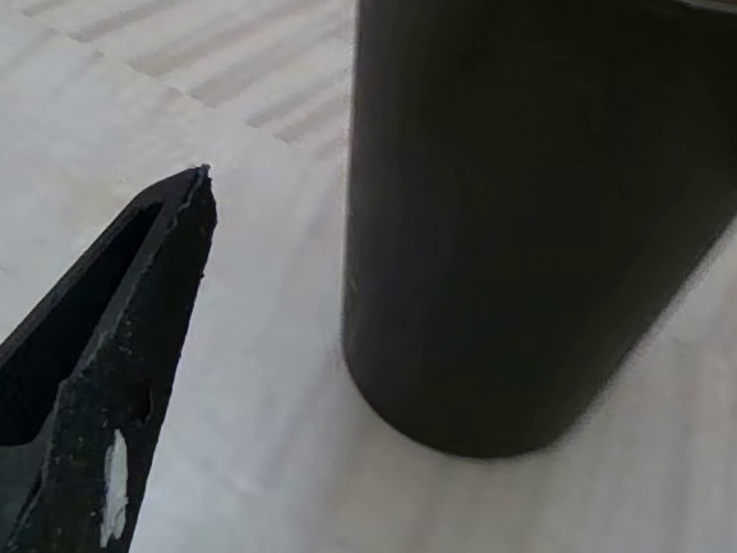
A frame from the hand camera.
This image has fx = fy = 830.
**Question:** Could you tell me how far apart pixel (502, 333) and pixel (362, 531) really are?
a: 0.03 metres
b: 0.05 metres
**Answer:** b

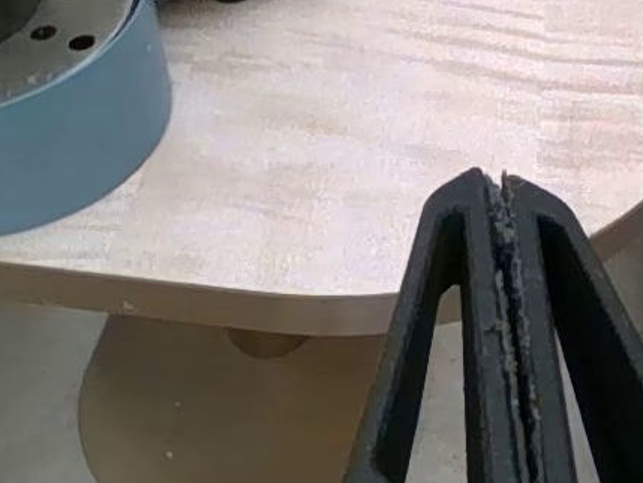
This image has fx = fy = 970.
**Question:** Could you tell me how far apart pixel (609, 134) and pixel (489, 14) really are?
a: 0.04 metres
b: 0.08 metres
c: 0.17 metres
d: 0.02 metres
**Answer:** b

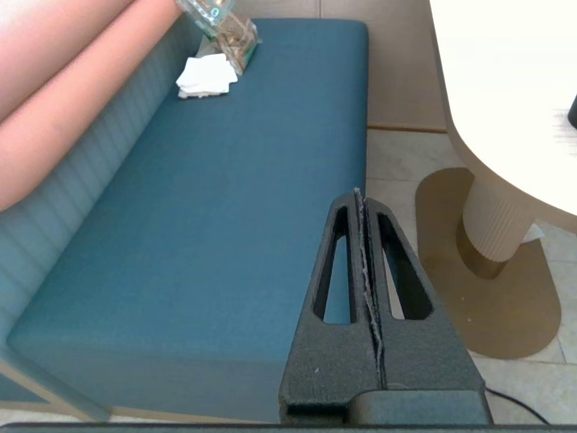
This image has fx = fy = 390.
**Question:** Could you tell me how far apart pixel (413, 135) and pixel (240, 349) really are?
a: 1.28 metres
b: 2.82 metres
**Answer:** a

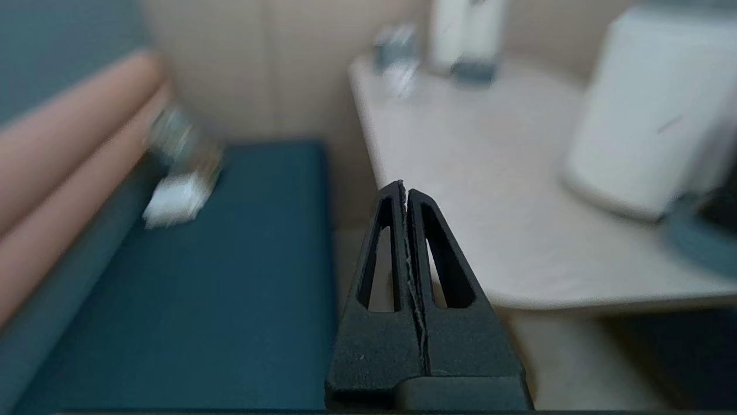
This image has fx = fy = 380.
**Question:** Could you tell me how far apart pixel (597, 26) and pixel (233, 84) really are?
a: 6.19 metres
b: 2.90 metres
c: 0.64 metres
d: 1.36 metres
**Answer:** d

